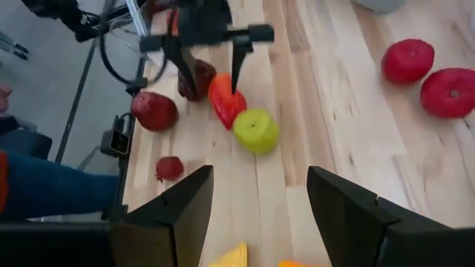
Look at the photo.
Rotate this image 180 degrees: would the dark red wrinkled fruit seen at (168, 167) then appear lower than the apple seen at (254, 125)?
No.
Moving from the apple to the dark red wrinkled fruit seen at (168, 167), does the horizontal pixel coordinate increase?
No.
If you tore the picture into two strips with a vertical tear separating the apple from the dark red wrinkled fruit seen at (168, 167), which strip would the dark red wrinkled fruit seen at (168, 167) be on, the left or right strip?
Left.
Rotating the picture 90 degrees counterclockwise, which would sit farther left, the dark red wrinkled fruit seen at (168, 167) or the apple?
The apple.
